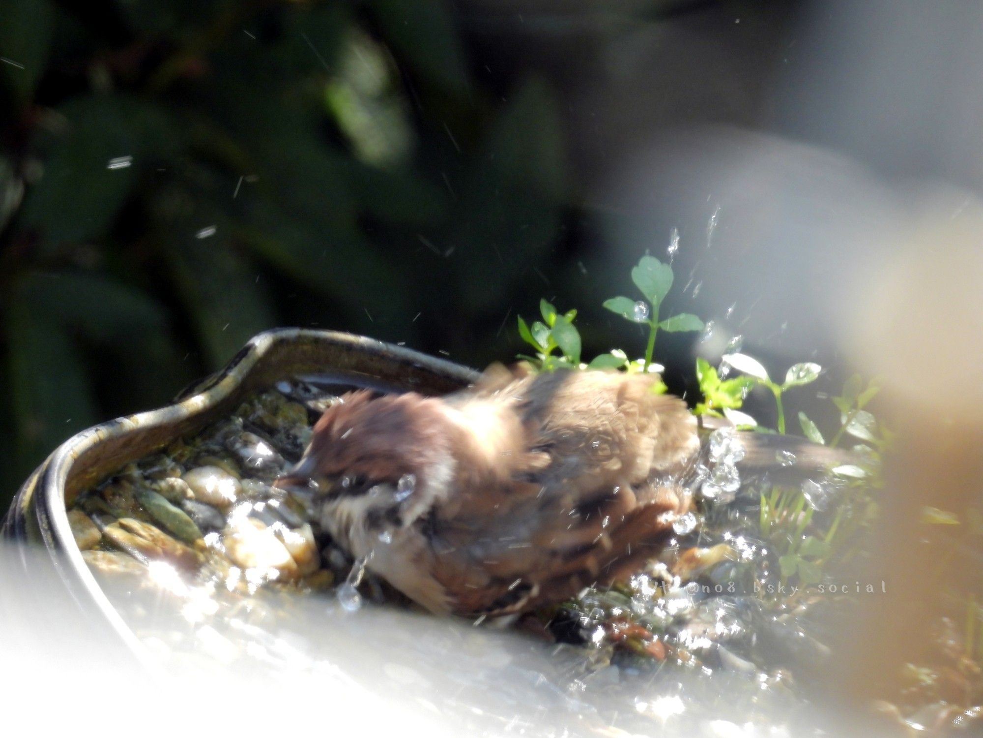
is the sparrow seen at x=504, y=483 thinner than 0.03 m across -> No.
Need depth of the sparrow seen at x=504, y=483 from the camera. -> About 0.349 m.
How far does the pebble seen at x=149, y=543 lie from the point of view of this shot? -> About 0.328 m.
